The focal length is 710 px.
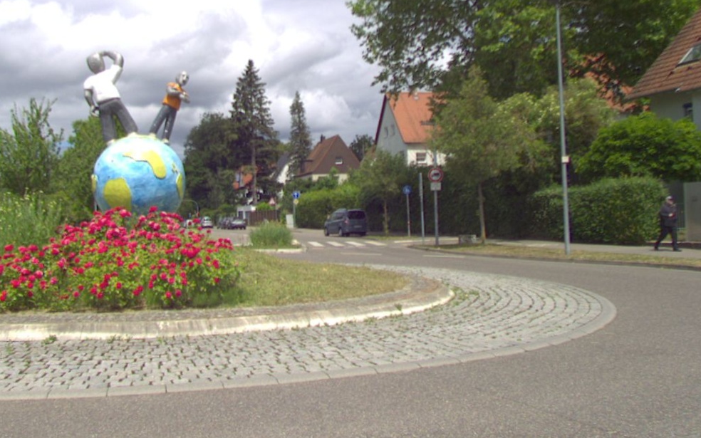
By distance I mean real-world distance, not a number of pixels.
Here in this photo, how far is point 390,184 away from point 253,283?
98.2ft

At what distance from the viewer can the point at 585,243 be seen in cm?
2907

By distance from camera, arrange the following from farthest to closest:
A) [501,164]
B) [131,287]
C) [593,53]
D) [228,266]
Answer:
[593,53]
[501,164]
[228,266]
[131,287]

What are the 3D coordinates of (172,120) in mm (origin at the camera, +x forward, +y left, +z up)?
(14010, 3621, 1949)

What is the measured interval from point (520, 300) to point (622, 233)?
17.1 m

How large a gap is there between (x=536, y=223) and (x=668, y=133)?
684cm

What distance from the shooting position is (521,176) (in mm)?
32788

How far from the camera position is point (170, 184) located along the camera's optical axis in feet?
43.6

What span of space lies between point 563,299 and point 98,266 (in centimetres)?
745

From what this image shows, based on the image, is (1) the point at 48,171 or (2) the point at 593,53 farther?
(2) the point at 593,53

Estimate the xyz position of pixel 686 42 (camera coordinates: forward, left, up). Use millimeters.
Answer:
(32753, -14208, 7384)

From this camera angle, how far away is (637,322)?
959 centimetres

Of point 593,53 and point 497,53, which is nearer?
point 497,53

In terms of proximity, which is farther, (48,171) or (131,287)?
(48,171)

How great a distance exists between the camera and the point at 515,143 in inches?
1233

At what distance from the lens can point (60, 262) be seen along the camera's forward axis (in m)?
9.12

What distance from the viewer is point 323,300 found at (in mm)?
10244

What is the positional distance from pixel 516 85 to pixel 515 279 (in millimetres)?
26226

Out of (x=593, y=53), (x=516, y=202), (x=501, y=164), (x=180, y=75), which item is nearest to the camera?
(x=180, y=75)

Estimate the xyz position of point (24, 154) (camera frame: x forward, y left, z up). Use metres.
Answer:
(29.99, 14.51, 2.76)

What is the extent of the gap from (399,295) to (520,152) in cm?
2138

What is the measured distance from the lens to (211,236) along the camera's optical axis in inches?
455

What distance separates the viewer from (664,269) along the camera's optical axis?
64.3 feet
